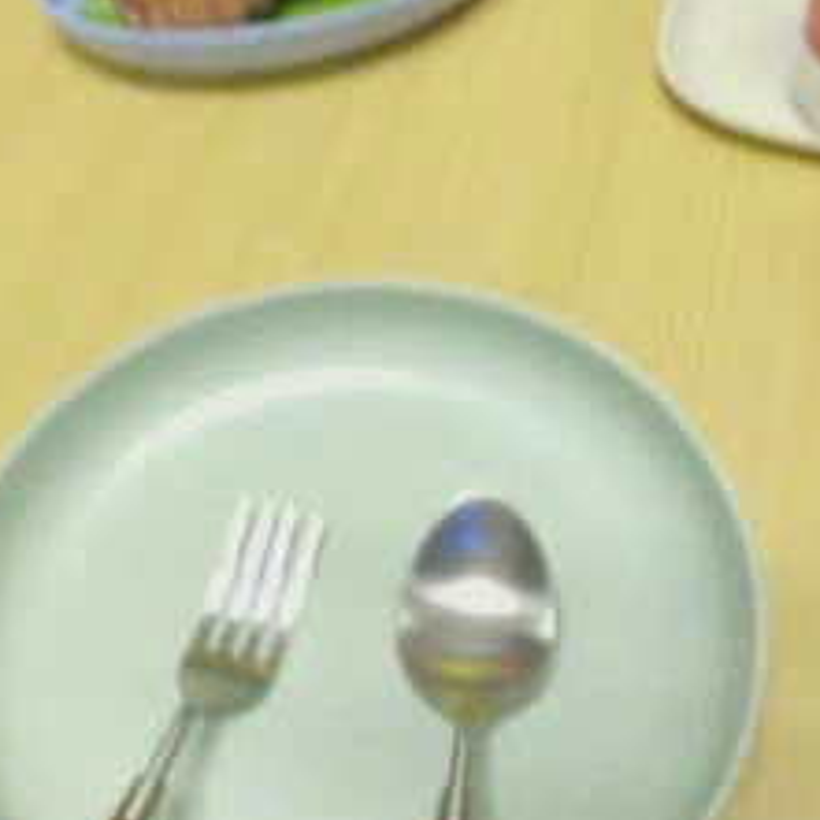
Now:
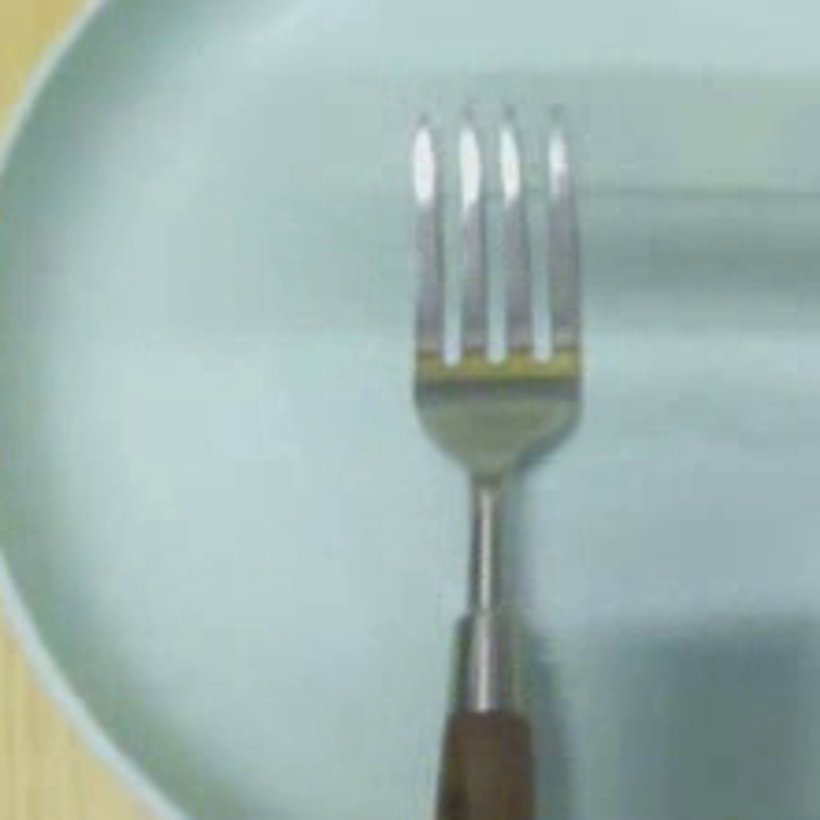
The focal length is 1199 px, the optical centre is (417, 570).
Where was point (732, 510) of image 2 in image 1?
[300, 769]
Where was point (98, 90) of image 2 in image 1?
[65, 443]
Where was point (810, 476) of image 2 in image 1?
[352, 762]
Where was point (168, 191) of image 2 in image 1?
[86, 511]
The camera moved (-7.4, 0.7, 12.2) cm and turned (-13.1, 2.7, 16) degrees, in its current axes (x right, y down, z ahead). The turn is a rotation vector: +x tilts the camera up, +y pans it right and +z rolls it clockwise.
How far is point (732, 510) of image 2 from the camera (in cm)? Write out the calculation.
Same point in image 1: (300, 769)
Lens distortion: too large to triangulate
Depth by eye ≈ 15.2 cm
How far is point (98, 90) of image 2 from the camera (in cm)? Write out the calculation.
Same point in image 1: (65, 443)
Lens distortion: too large to triangulate
Depth by eye ≈ 16.1 cm
